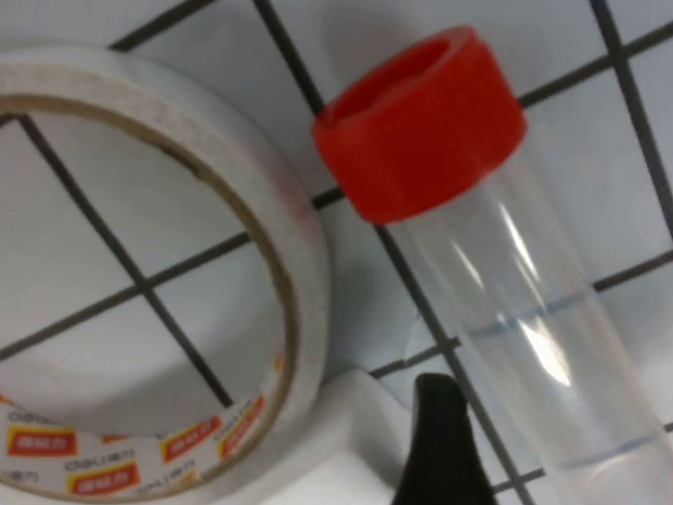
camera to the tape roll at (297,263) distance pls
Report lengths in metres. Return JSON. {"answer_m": 0.104}
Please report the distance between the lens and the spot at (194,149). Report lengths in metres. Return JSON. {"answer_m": 0.095}
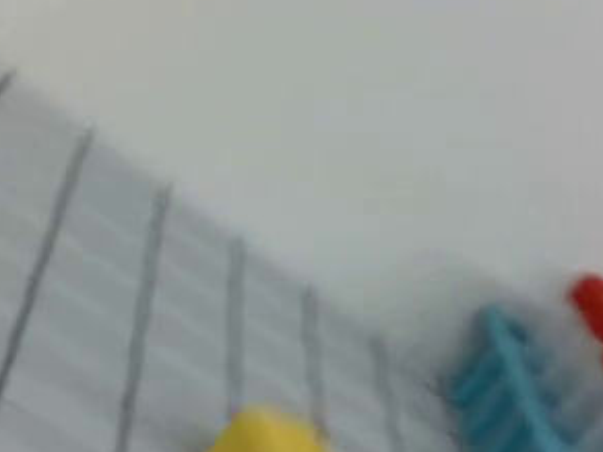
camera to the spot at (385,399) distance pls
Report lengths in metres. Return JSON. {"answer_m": 0.670}
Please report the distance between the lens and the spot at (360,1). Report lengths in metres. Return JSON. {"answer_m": 0.612}
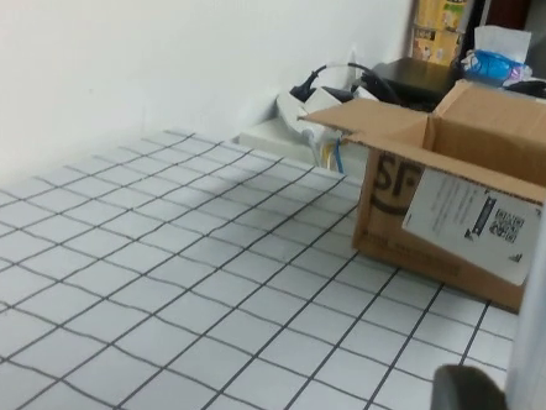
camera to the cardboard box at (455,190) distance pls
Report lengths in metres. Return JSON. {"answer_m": 0.526}
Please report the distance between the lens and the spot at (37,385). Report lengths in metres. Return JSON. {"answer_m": 0.391}
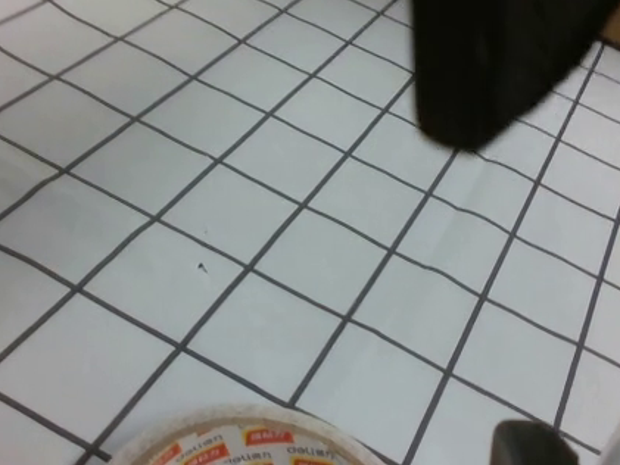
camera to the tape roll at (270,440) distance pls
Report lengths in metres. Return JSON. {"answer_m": 0.250}
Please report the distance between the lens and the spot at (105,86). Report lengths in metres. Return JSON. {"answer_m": 0.369}
